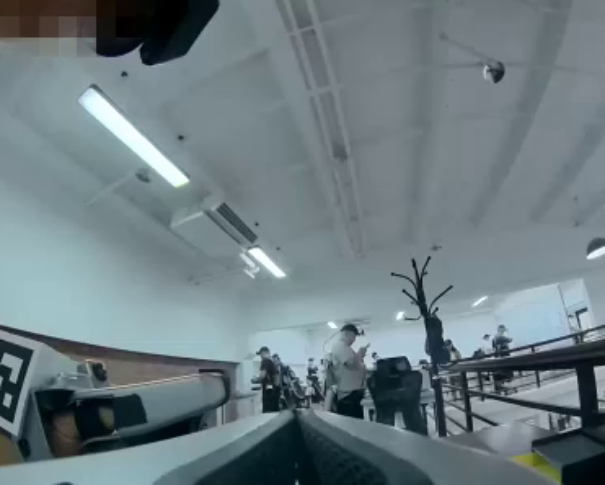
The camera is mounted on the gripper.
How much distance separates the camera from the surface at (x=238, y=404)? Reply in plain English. I'd estimate 4.94 m.
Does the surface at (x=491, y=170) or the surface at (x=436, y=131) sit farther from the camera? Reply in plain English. The surface at (x=491, y=170) lies farther out.
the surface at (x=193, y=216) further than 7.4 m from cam Nope
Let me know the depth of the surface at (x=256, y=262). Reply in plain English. Roughly 4.96 m from the viewpoint.
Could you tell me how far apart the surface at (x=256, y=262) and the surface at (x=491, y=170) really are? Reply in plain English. Somewhere around 4.86 m.
